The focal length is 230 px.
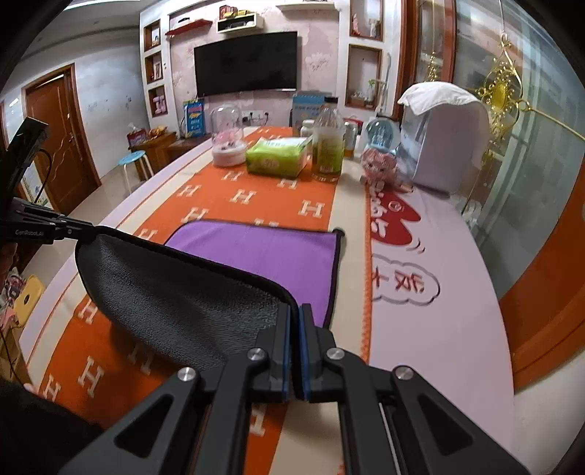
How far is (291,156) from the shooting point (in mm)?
481

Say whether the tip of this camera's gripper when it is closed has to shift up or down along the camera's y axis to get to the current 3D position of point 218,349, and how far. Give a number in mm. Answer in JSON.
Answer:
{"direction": "down", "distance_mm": 35}

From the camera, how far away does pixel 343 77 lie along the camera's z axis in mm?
1492

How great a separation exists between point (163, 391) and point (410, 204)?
1.754 ft

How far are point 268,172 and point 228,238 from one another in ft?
0.80

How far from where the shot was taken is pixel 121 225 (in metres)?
0.40

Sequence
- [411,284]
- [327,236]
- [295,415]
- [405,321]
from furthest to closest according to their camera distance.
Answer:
[327,236]
[411,284]
[405,321]
[295,415]

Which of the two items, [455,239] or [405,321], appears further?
[455,239]

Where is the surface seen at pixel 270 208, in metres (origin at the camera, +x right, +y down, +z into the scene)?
(-0.045, -0.083, 0.427)

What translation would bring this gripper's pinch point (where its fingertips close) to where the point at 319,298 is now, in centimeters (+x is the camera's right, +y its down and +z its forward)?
(3.2, 2.3, 14.8)

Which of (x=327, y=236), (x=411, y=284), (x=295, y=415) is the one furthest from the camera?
(x=327, y=236)

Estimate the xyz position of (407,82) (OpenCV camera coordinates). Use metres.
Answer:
(0.750, -1.118, 1.016)

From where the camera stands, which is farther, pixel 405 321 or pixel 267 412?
pixel 405 321

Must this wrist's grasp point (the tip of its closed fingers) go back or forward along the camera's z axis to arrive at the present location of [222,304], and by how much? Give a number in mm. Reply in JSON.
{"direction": "forward", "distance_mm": 24}

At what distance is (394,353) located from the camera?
227 mm

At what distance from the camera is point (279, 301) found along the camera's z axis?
0.14 m

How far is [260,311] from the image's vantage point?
0.464 ft

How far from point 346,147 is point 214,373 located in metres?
0.66

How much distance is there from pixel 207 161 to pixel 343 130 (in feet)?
1.37

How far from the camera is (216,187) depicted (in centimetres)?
49.4

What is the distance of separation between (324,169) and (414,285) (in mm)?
326

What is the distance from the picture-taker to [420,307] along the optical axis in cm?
27.0

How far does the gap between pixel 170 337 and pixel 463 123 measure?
65.0 centimetres

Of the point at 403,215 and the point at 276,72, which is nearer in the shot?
the point at 403,215

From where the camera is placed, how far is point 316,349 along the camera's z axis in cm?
8.1

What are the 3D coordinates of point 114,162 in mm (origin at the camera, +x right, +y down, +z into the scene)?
(-2897, -1446, 2545)

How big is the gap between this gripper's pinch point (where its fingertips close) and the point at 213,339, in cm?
7.0
